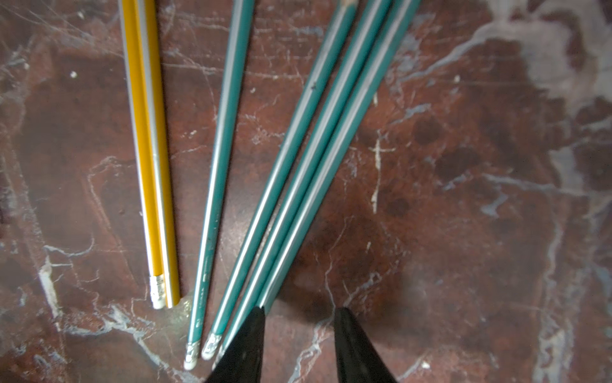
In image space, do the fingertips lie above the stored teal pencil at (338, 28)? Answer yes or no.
no
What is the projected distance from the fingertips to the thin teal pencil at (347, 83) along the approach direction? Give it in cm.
2 centimeters
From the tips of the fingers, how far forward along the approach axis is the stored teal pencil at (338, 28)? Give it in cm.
3 centimeters
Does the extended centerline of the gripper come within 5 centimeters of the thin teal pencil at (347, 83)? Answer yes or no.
no
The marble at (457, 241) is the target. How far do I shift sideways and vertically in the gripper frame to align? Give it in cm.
6 centimeters to the right and 3 centimeters up
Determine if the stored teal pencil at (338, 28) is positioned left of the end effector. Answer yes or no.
no
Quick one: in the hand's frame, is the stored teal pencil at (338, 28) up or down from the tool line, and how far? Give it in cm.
10 centimeters up
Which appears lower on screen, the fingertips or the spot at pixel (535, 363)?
the spot at pixel (535, 363)
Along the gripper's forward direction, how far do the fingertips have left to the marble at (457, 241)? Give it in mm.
6 millimeters
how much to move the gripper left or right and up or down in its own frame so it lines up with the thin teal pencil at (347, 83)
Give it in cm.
2 centimeters to the right and 9 centimeters up
